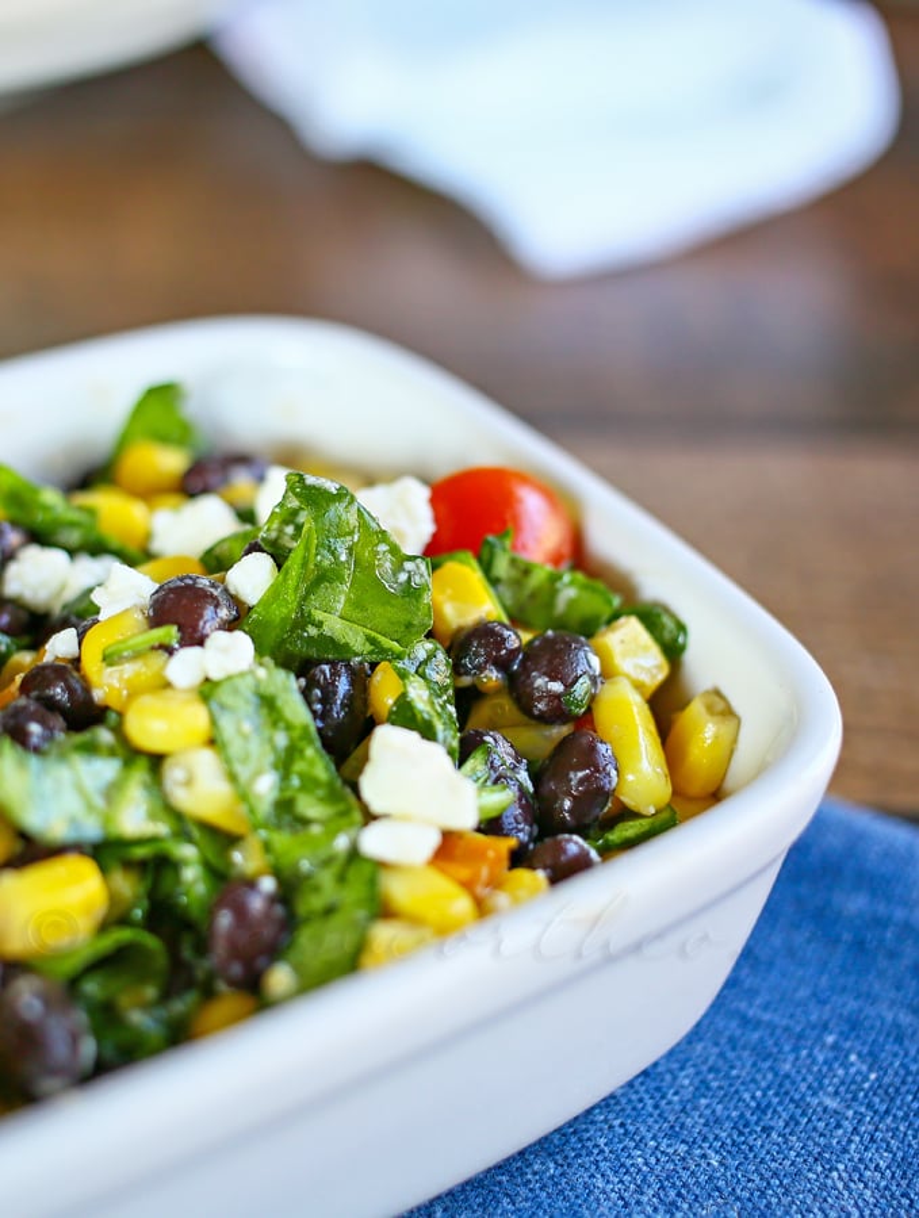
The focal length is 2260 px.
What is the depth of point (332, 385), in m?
0.292
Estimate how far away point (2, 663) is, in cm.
23.8
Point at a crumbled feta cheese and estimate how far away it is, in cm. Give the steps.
Pixel: (416, 781)
Opposite edges: (368, 751), (478, 820)
Size in the image = √((478 − 368)² + (820 − 751)²) = 130 px
Real size ≈ 1.1 cm
Distance = focal length × real size / size in the image = 2260 × 1.1 / 130 = 19.1 cm
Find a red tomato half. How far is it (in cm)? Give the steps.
Pixel: (500, 513)
Opposite edges: (431, 498), (575, 531)
Size in the image = √((575 − 431)² + (531 − 498)²) = 148 px
Real size ≈ 1.7 cm
Distance = focal length × real size / size in the image = 2260 × 1.7 / 148 = 26.0 cm
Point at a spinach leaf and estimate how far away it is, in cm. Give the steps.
Pixel: (297, 818)
Opposite edges: (248, 671), (348, 969)
Size in the image = √((348 − 248)² + (969 − 671)²) = 314 px
Real size ≈ 2.7 cm
Distance = focal length × real size / size in the image = 2260 × 2.7 / 314 = 19.4 cm
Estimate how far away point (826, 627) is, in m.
0.310
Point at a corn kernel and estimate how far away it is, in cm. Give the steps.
Pixel: (632, 745)
Opposite edges: (611, 677), (654, 811)
Size in the image = √((654 − 611)² + (811 − 677)²) = 141 px
Real size ≈ 1.4 cm
Distance = focal length × real size / size in the image = 2260 × 1.4 / 141 = 22.4 cm
